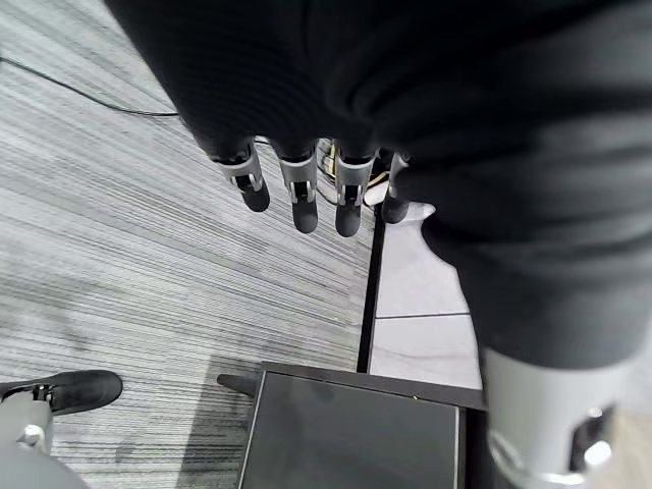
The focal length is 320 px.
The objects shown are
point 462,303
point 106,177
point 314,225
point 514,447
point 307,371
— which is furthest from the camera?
point 462,303

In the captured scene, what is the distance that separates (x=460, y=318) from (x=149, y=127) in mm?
772

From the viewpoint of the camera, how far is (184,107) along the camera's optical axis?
8.0 cm

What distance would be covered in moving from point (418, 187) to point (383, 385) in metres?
0.315

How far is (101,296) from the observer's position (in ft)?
1.789

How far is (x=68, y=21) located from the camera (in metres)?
0.557

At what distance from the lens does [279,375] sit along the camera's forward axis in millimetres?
474

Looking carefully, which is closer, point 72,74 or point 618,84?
point 618,84

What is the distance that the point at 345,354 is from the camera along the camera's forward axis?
901 mm

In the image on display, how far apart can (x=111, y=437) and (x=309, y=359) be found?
0.421m

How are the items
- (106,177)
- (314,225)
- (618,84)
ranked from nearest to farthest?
(618,84), (314,225), (106,177)

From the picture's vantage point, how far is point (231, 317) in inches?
27.20

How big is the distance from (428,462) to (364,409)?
8.3 cm

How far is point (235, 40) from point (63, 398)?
2.102ft

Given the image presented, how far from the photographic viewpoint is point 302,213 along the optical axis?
0.181 meters

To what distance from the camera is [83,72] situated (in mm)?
564

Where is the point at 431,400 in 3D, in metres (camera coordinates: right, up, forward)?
(0.091, -0.128, 0.298)

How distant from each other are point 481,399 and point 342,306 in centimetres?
64.4

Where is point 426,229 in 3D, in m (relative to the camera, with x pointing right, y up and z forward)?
(0.022, 0.008, 0.076)

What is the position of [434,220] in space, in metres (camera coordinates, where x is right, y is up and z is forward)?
(0.022, 0.010, 0.071)

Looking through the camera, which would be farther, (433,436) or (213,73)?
(433,436)

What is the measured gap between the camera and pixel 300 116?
0.212 feet
